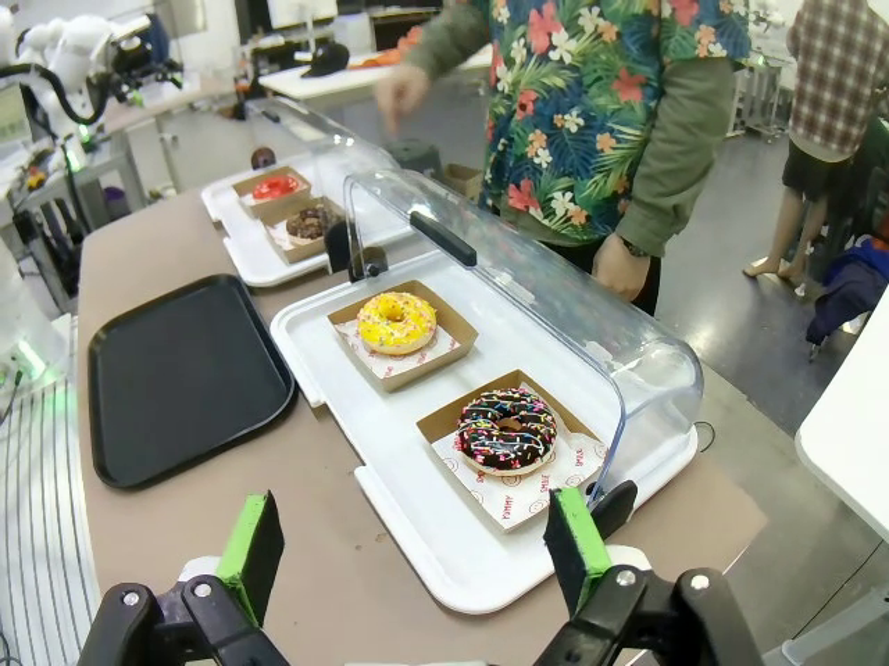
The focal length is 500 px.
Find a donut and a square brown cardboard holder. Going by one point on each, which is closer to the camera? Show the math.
Donut: pixel (507, 426), depth ≈ 45.9 cm
Square brown cardboard holder: pixel (449, 318), depth ≈ 61.0 cm
Comparison: 45.9 < 61.0
Closer to the camera: donut
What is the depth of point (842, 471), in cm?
41.9
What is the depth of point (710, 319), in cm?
179.9
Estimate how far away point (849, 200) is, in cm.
150.3
